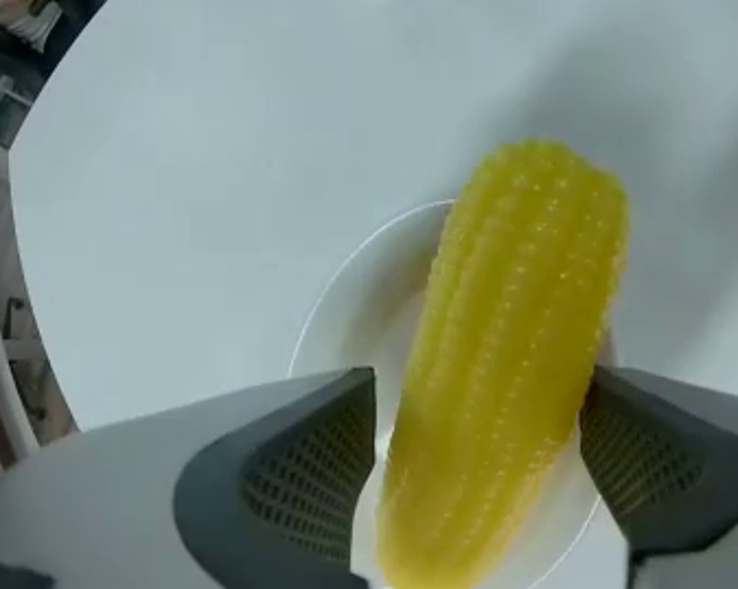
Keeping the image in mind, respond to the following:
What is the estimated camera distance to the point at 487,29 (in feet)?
0.439

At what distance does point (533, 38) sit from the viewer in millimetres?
124

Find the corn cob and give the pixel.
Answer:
[504, 366]

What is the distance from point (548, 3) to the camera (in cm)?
11.5

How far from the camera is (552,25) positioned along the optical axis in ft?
0.386

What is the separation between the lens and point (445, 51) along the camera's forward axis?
147 mm

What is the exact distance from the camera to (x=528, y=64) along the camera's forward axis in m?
0.130
